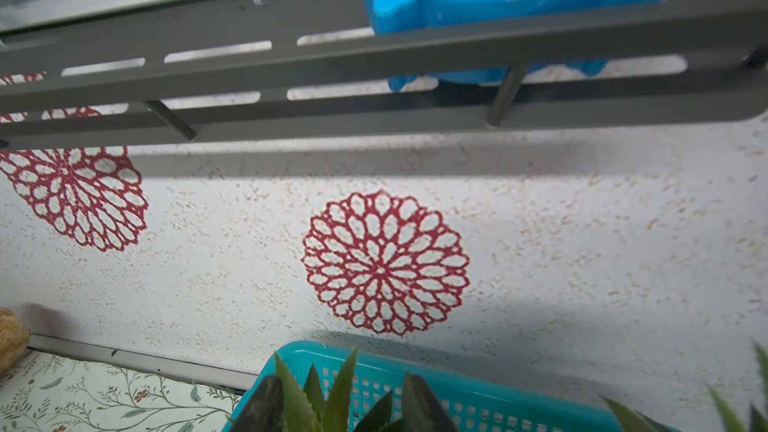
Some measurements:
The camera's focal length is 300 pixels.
sideways move to the basket located at x=516, y=427: 145 millimetres to the right.
end effector to the basket located at x=516, y=427 axial: 95 millimetres.
gripper-frame up/down to the basket located at x=516, y=427: 172 millimetres down.
